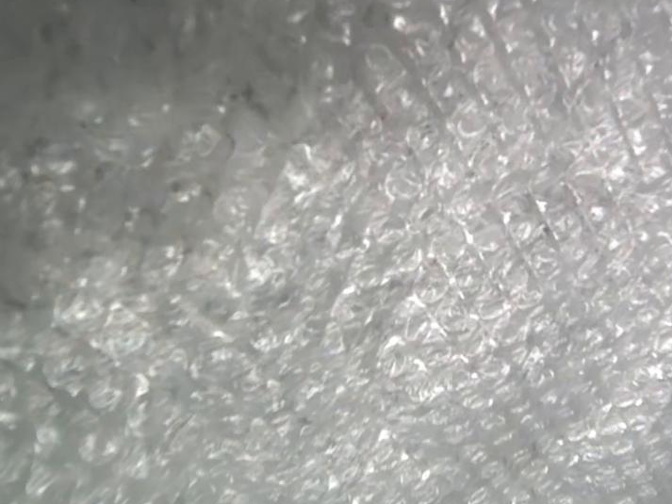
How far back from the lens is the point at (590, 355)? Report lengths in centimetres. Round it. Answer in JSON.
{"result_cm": 18}
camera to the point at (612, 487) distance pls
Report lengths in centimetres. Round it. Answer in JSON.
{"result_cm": 22}
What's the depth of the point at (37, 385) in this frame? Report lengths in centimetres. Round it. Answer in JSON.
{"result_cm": 14}
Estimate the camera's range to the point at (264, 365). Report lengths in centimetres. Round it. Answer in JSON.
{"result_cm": 15}
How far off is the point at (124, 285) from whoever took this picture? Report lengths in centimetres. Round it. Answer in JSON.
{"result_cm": 13}
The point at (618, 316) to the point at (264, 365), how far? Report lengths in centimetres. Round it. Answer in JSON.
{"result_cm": 10}
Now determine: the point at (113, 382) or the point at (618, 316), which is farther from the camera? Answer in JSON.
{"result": "point at (618, 316)"}
